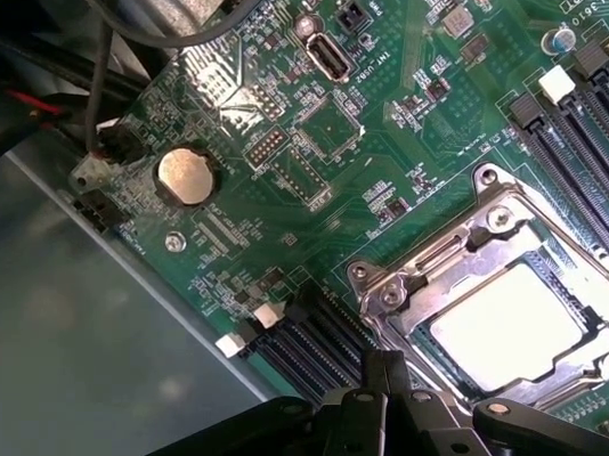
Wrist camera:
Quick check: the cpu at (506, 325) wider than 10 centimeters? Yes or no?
no

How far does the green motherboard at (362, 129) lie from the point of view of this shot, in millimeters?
148 millimeters

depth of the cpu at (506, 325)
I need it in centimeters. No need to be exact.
16 centimeters

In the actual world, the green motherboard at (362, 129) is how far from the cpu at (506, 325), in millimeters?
85 millimeters

